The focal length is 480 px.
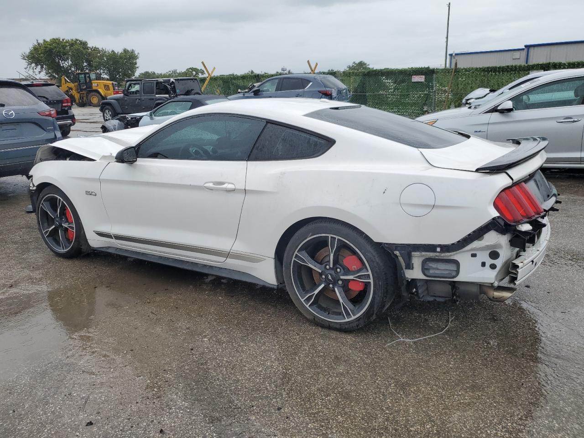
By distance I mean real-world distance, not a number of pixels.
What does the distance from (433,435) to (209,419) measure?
3.62ft

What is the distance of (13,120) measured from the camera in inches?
280

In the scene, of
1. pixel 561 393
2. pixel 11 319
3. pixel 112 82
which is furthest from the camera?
pixel 112 82

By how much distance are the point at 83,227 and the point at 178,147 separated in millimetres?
1390

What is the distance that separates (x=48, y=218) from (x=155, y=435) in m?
3.26

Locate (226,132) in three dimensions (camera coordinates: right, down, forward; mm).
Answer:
(-490, -650, 3584)

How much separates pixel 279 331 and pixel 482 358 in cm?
129

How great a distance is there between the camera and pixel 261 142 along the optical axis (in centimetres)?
340

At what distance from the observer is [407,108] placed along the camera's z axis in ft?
56.7

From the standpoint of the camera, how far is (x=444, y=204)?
8.79ft

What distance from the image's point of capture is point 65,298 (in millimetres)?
3939

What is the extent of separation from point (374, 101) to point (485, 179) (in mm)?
16036

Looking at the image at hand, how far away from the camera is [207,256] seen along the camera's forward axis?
3.65m

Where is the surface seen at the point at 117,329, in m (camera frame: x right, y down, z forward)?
(-1.23, 0.78, 3.39)

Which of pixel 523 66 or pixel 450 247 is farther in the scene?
pixel 523 66

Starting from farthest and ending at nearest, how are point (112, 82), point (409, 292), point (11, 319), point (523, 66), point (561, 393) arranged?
1. point (112, 82)
2. point (523, 66)
3. point (11, 319)
4. point (409, 292)
5. point (561, 393)

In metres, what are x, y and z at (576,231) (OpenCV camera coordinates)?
(2.99, 0.13, 5.03)

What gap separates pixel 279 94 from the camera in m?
15.1

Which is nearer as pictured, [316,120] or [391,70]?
[316,120]

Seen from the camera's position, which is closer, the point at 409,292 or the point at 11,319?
the point at 409,292

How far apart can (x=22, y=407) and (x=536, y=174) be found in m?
3.40

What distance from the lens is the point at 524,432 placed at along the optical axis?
88.5 inches

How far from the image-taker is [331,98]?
1437cm
